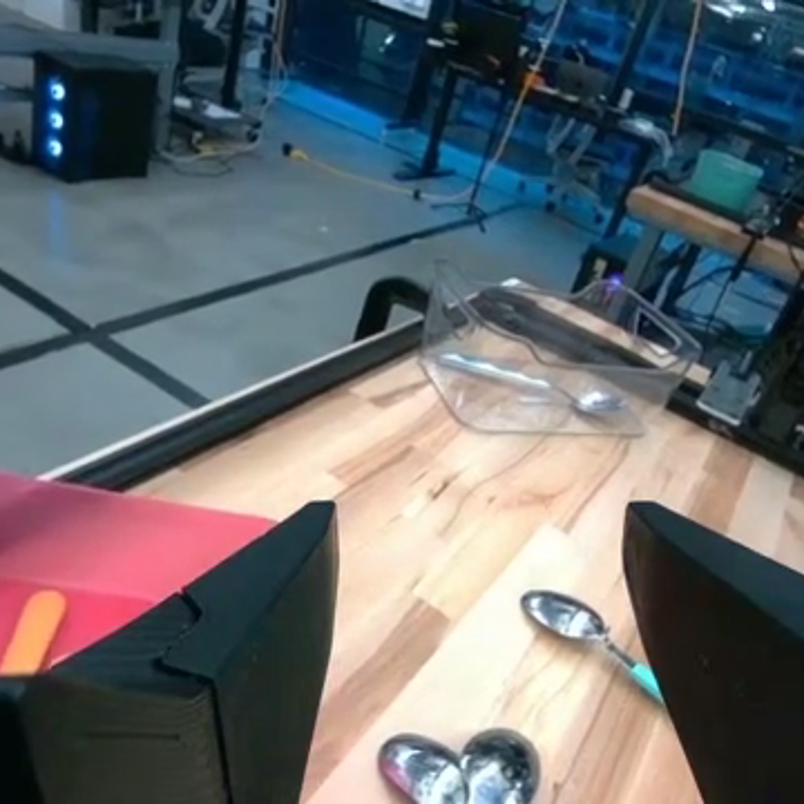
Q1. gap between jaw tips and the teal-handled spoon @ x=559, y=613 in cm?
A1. ~41.4 centimetres

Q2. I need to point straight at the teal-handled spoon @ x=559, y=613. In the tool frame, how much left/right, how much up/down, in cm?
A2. right: 8.7 centimetres, then down: 24.5 centimetres

